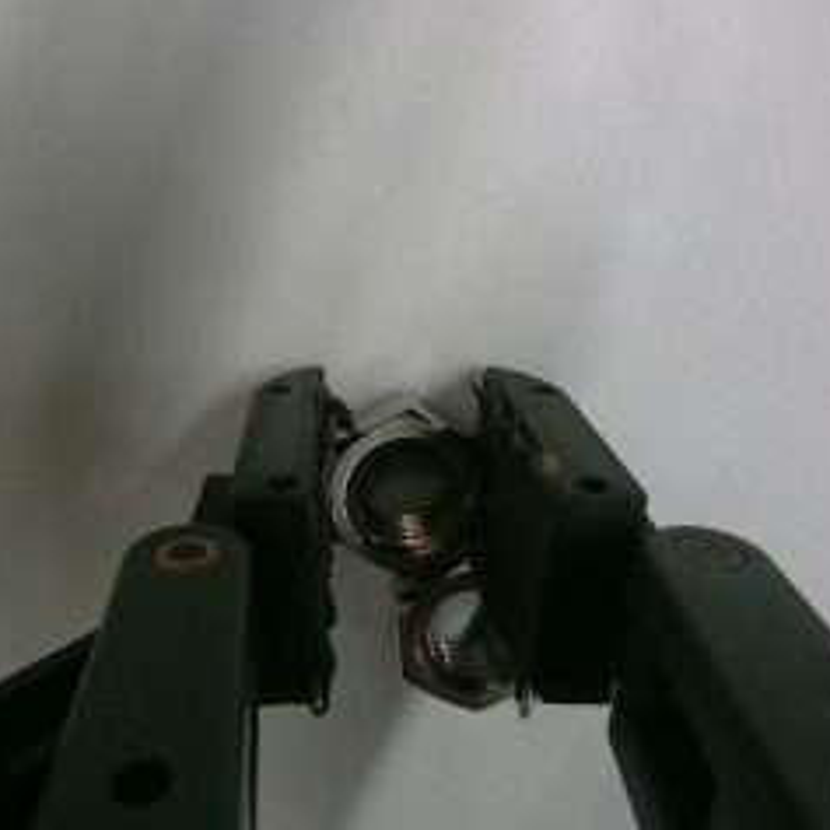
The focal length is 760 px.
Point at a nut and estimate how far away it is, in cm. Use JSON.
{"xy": [453, 653], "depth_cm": 9.0}
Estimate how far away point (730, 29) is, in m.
0.097
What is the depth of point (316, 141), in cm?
10.0
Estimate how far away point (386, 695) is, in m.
0.119
